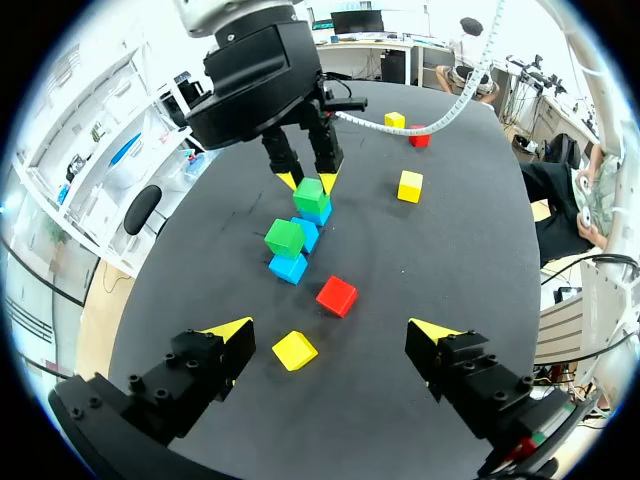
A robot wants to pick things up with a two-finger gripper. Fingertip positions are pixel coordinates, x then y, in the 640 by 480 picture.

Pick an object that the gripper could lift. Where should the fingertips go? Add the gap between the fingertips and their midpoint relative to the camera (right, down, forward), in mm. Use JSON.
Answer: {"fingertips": [[280, 365], [317, 336]], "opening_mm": 54, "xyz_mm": [-33, 114, 202]}

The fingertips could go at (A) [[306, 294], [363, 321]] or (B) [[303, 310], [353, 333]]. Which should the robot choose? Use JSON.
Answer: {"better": "A", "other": "slips"}

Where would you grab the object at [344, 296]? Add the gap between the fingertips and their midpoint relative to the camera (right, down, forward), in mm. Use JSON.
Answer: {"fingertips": [[319, 288], [359, 311]], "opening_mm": 53, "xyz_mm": [10, 60, 224]}

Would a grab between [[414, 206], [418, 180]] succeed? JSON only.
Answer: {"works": true}

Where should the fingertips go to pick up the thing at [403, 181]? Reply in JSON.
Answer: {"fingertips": [[392, 187], [426, 195]]}

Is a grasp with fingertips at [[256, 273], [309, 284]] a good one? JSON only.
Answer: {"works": false, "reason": "slips"}

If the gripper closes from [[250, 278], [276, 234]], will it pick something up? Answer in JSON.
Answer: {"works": false, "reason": "finger_hits_object"}

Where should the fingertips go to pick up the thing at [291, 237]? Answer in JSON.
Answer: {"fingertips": [[264, 247], [315, 257]]}

